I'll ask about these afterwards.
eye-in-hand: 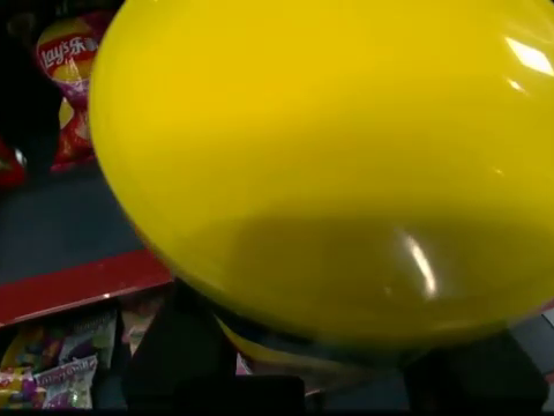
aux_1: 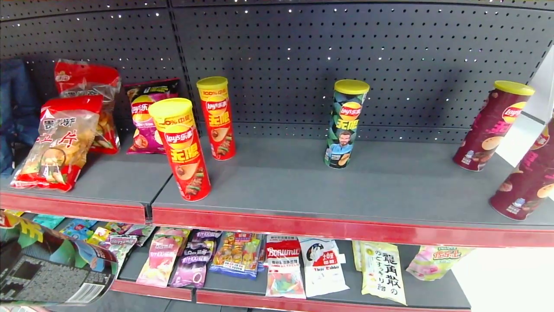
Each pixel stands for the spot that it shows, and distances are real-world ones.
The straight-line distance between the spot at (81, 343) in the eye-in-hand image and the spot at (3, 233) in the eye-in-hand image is 42.1cm.
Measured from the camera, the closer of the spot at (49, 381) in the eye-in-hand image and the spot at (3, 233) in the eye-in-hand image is the spot at (3, 233) in the eye-in-hand image.
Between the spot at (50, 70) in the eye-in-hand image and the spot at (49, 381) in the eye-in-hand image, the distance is 54.7cm.
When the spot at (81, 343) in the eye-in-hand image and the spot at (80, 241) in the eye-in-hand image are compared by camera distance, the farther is the spot at (81, 343) in the eye-in-hand image.
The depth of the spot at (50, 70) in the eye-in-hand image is 45.3cm.
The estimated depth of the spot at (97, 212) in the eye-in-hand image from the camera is 42.1cm.
